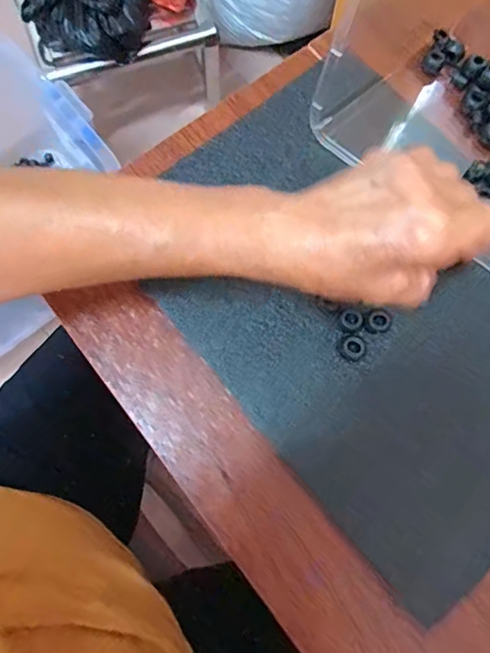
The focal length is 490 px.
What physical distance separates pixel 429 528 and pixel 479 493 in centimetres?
3.9

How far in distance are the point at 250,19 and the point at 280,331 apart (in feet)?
2.699

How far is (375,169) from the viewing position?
234mm

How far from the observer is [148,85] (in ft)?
3.275

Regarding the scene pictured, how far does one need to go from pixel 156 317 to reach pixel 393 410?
0.176 metres

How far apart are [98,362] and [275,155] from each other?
0.198 meters

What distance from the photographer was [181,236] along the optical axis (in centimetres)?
23.0

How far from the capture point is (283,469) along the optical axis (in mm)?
338

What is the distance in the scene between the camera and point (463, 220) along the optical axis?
0.222m

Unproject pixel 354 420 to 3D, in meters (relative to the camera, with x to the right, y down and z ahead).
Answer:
(0.074, 0.063, 0.336)

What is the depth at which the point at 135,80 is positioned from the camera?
3.243 feet

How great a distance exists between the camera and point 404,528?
0.325m

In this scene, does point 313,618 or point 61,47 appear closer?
point 313,618

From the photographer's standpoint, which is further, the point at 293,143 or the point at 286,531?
the point at 293,143

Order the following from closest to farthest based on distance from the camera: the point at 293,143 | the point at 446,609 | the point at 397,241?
the point at 397,241, the point at 446,609, the point at 293,143

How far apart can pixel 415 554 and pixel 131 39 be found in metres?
0.768

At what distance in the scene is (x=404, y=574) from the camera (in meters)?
0.317

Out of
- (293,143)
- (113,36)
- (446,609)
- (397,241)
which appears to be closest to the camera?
(397,241)

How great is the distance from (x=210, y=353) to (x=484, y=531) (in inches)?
8.11

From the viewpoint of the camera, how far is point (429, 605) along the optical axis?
0.308 meters

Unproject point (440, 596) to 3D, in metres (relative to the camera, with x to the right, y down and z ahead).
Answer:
(0.119, 0.163, 0.308)

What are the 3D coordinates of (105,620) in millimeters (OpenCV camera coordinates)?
(-90, 190, 337)

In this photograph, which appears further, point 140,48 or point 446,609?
point 140,48
